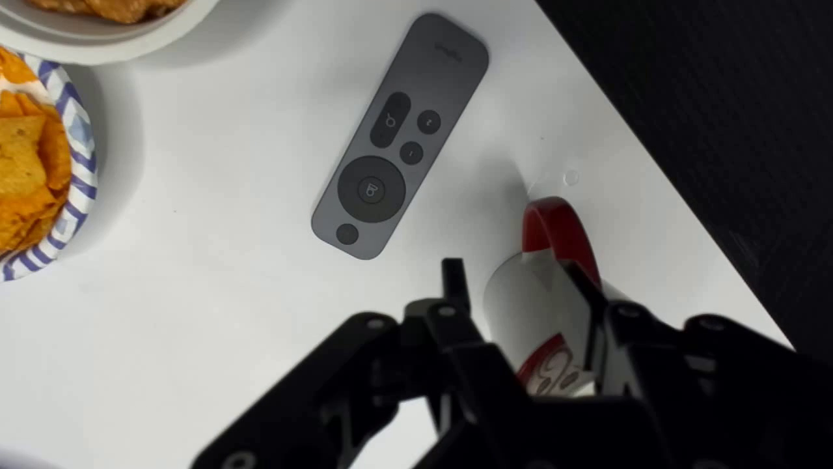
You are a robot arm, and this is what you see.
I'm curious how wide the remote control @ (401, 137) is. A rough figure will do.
0.05 m.
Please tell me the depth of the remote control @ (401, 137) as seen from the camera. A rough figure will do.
0.27 m.
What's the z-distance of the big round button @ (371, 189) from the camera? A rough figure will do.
0.28 m.
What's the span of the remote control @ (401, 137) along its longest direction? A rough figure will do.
0.15 m.
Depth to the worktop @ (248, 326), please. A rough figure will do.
0.31 m.
